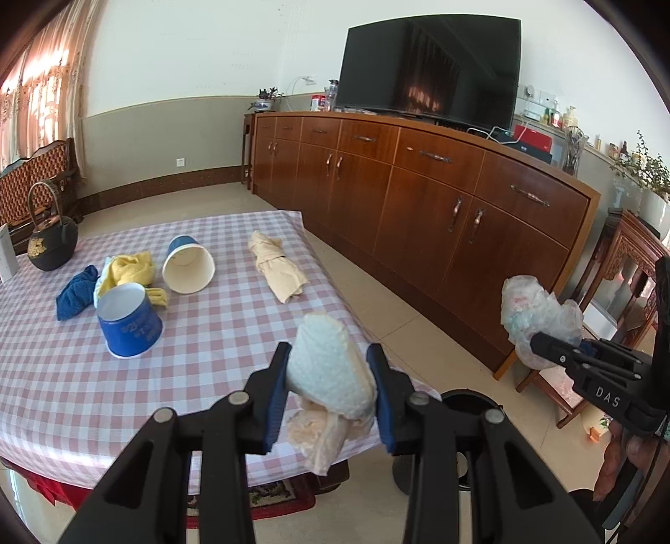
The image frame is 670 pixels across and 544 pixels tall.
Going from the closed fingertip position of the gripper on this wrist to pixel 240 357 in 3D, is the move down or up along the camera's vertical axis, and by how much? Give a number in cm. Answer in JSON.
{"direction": "down", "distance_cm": 4.1}

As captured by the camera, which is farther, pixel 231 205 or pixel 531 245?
pixel 231 205

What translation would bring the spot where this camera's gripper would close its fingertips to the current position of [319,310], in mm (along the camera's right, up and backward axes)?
(-10, 3, -195)

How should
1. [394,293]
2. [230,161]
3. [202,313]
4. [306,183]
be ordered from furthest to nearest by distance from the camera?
[230,161] > [306,183] > [394,293] > [202,313]

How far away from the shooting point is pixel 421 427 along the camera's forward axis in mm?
63

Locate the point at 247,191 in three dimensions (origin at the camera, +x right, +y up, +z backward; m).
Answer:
(-0.778, 0.920, -2.291)

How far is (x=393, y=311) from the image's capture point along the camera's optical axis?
3.540 feet

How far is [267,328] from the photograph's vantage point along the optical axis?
0.952ft

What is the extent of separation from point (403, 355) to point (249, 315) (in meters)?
0.717

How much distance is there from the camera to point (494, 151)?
0.617 m

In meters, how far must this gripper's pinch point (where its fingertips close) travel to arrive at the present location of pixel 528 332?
0.171

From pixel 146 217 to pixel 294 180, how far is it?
1.230 meters

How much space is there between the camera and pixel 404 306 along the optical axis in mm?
1113

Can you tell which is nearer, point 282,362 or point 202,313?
point 282,362

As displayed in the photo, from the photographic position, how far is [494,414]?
6.0 centimetres

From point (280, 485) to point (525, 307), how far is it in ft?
1.721

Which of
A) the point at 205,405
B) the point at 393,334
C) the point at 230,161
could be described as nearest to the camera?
the point at 205,405

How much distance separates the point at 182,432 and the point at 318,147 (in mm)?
1508

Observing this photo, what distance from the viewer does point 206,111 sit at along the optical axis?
74.20 inches

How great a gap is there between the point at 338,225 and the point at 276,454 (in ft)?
4.226

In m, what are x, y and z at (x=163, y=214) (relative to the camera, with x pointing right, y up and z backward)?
(-1.290, 0.558, -1.673)

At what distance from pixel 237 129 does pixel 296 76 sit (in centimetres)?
81.5

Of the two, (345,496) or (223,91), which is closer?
(345,496)

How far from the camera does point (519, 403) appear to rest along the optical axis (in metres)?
0.699

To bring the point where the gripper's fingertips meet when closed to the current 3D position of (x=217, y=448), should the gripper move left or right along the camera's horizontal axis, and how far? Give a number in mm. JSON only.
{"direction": "left", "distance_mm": 28}

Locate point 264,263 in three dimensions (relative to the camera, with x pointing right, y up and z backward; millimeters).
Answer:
(-88, 30, -352)

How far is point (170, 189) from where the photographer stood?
2.132 m
